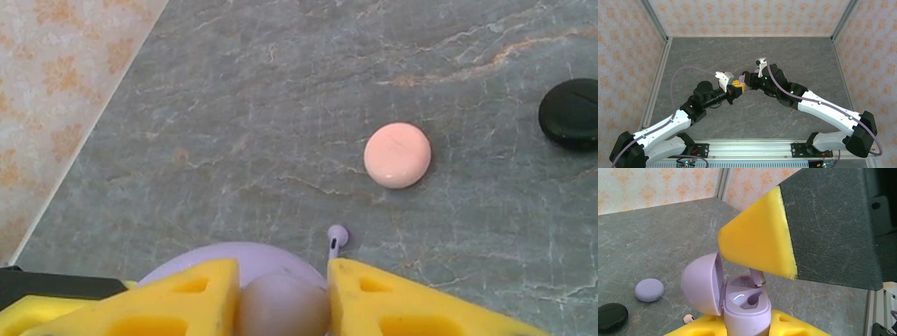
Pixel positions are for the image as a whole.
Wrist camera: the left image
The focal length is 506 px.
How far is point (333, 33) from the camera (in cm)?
48.6
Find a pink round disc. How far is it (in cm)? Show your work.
Pixel: (397, 155)
Opposite edges: (364, 155), (431, 155)
Apparent size = 431 - 364 = 67 px
True size ≈ 4.9 cm
Distance = focal length · true size / apparent size = 506 · 4.9 / 67 = 37.0 cm
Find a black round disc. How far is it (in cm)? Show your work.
Pixel: (583, 113)
Opposite edges: (583, 77), (583, 151)
Apparent size = 151 - 77 = 74 px
True size ≈ 4.7 cm
Distance = focal length · true size / apparent size = 506 · 4.7 / 74 = 32.1 cm
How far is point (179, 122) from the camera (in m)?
0.541
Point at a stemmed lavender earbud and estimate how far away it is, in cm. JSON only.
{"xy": [279, 310], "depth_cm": 8.3}
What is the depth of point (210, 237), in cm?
44.2
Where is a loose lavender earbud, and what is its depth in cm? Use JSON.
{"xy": [338, 235], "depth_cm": 36.5}
